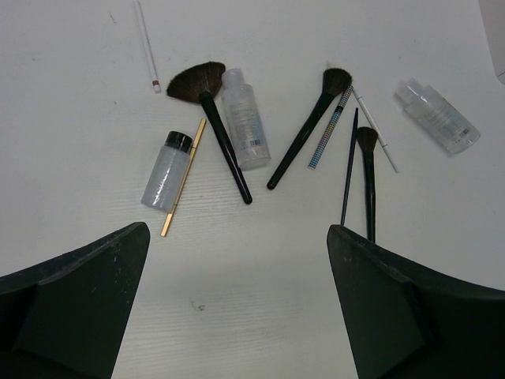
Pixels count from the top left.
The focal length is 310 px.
**Does a band rising from the image's bottom edge touch the thin white stick at column 146, row 43 before it touches the gold stick at column 203, row 121?**
No

**If the gripper needs to retreat from the gold stick at column 203, row 121, does it go right or left from the camera's viewpoint?**
Right

**If you faced the camera, which of your ears, right or left, would be farther from the thin white stick at column 146, row 43?**
Left

